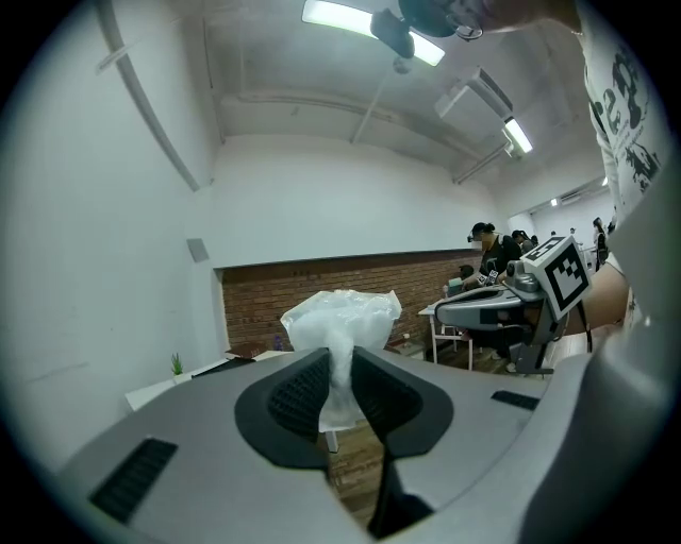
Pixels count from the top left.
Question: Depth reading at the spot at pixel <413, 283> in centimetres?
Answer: 233 cm.

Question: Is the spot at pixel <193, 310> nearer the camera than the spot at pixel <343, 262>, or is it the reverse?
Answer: The spot at pixel <193, 310>.

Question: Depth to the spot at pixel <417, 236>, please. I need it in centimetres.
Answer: 232 cm.

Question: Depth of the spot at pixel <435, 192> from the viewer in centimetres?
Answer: 265 cm.

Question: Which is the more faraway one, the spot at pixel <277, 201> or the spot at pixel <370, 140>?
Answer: The spot at pixel <370, 140>.

